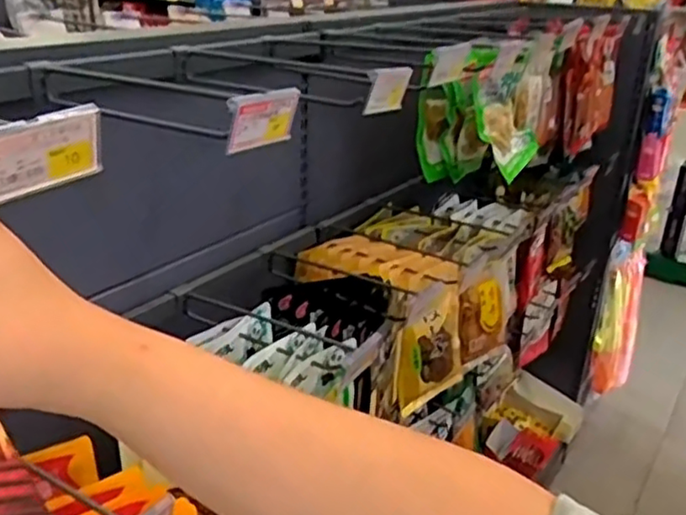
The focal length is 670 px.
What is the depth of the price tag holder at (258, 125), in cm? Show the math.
Opposite edges: (226, 105), (297, 105)
Actual size ≈ 5.7 cm
Apparent size = 297 - 226 = 71 px
Distance = focal length * actual size / apparent size = 670 * 5.7 / 71 = 53.8 cm
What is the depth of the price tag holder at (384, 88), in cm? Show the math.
Opposite edges: (363, 115), (411, 68)
Actual size ≈ 6.8 cm
Apparent size = sqrt((411 - 363)^2 + (115 - 68)^2) = 67 px
Distance = focal length * actual size / apparent size = 670 * 6.8 / 67 = 68.0 cm
